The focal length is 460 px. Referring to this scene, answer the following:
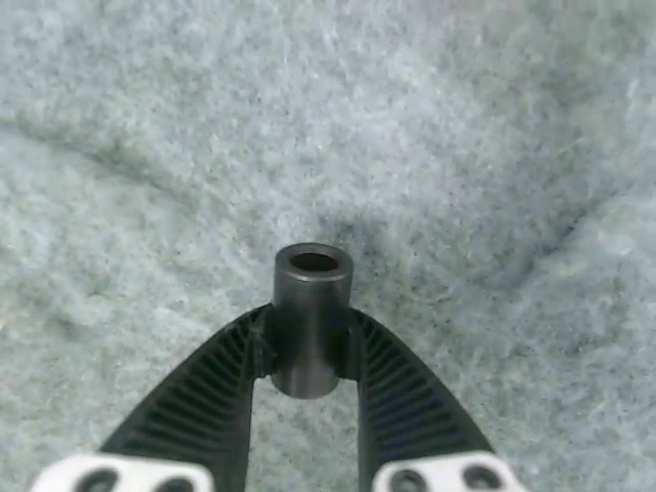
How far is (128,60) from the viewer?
0.122 metres

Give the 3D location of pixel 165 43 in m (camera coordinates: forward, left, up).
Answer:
(0.122, 0.041, 0.052)

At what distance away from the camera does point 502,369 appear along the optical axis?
141mm

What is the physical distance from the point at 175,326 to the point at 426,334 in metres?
0.073

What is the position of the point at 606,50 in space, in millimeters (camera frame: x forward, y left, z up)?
(132, -80, 54)

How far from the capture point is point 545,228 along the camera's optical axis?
13.7 centimetres

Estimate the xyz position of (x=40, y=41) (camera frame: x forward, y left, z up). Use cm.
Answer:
(12.0, 7.3, 5.2)

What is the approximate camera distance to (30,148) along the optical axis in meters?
0.122

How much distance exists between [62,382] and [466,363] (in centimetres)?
11.6

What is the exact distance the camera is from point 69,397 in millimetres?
131

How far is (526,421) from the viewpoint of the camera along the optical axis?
0.143 m

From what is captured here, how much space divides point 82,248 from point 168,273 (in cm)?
2.3

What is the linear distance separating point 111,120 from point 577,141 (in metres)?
0.130

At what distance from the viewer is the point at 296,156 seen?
128 millimetres

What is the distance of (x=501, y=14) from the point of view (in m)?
0.128

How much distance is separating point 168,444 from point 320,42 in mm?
103

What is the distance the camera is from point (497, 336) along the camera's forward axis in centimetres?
13.9

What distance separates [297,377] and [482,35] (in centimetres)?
10.5
